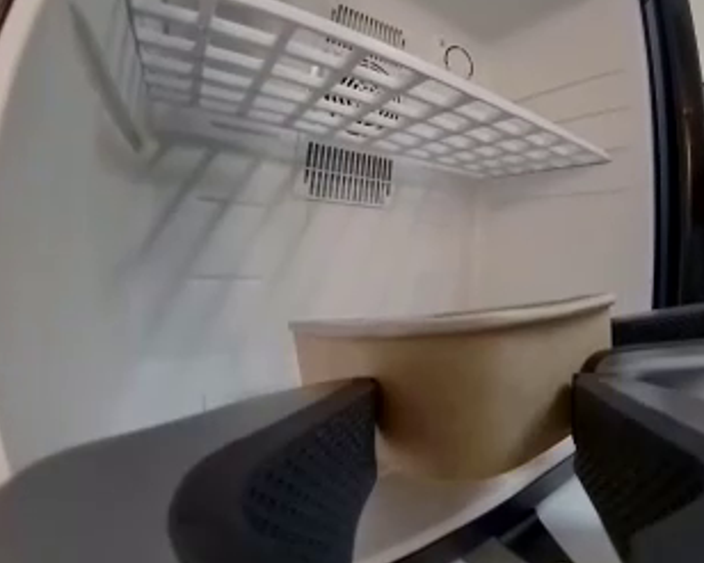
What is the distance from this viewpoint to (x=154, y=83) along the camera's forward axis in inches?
7.87

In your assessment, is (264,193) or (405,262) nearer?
(264,193)

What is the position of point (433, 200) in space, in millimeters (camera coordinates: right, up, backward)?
(86, 88, -362)

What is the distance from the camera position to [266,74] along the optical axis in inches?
7.10

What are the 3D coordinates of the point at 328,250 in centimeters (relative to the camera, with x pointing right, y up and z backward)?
(-2.2, 2.8, -32.2)

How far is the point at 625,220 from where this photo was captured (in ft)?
0.764

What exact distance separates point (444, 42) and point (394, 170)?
0.591ft

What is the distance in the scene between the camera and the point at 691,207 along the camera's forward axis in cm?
18.7

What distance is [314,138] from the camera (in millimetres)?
303

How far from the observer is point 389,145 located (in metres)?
0.300

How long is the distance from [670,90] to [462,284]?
30.6 centimetres

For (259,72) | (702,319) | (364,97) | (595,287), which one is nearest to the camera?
(702,319)

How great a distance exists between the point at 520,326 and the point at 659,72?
323 mm

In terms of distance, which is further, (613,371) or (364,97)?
(364,97)

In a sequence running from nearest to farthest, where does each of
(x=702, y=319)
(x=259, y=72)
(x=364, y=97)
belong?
(x=702, y=319), (x=259, y=72), (x=364, y=97)

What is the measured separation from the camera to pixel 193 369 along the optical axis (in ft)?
0.938

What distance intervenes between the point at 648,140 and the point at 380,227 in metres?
0.268

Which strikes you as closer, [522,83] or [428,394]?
[428,394]

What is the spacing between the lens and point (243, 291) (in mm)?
297

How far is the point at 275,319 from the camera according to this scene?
31.0 centimetres

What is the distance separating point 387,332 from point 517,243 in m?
0.306

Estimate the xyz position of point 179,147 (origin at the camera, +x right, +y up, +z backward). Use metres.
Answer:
(-0.139, 0.097, -0.259)

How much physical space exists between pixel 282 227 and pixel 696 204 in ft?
1.173
